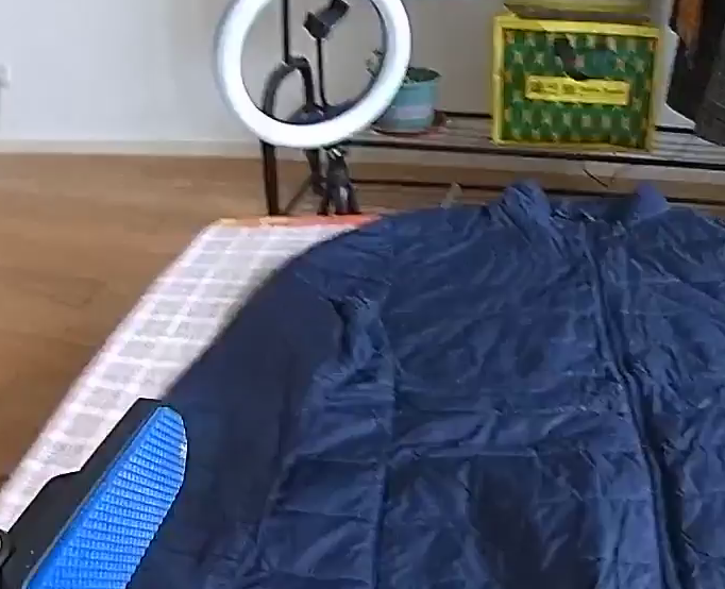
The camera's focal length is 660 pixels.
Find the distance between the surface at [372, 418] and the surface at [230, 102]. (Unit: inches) 17.2 in
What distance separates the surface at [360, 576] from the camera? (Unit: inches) 15.3 in
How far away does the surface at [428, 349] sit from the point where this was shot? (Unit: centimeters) 58.4 cm
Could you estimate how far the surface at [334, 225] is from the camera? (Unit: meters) 0.851 m
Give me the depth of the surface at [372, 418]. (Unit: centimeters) 50.5 cm
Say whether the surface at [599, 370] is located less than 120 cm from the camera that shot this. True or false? True
